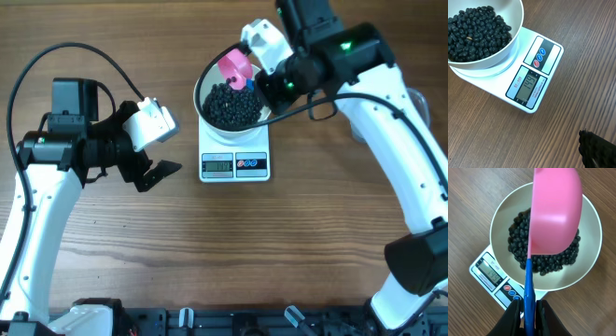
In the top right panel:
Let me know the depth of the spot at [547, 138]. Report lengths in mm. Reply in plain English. The camera sees the spot at [547, 138] at a depth of 275 mm.
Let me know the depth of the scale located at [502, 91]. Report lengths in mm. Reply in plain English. The camera sees the scale located at [502, 91] at a depth of 268 mm.
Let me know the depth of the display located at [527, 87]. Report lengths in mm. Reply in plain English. The camera sees the display located at [527, 87] at a depth of 279 mm.
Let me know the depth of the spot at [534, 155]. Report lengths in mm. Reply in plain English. The camera sees the spot at [534, 155] at a depth of 264 mm.
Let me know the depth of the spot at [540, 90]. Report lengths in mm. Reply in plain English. The camera sees the spot at [540, 90] at a depth of 283 mm.
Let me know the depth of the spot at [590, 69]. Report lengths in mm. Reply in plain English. The camera sees the spot at [590, 69] at a depth of 327 mm.
